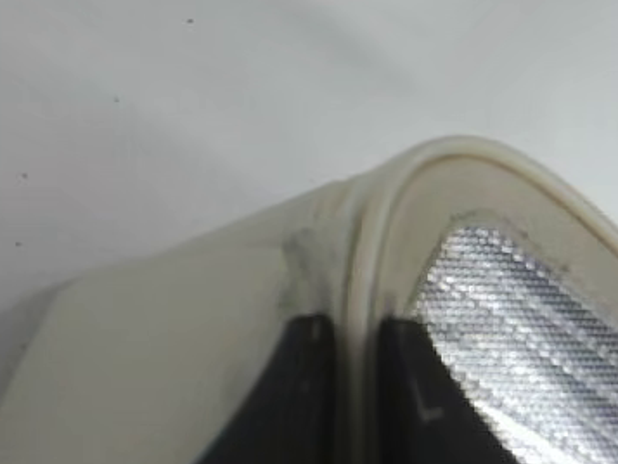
estimated depth of the surface at x=163, y=64 - 27.2 cm
estimated depth of the surface at x=90, y=64 - 26.1 cm
estimated depth of the surface at x=295, y=135 - 28.9 cm
estimated depth of the surface at x=321, y=4 - 30.6 cm
estimated depth of the surface at x=440, y=395 - 9.7 cm
estimated depth of the surface at x=367, y=324 - 11.4 cm
distance camera to the surface at x=530, y=21 - 35.4 cm
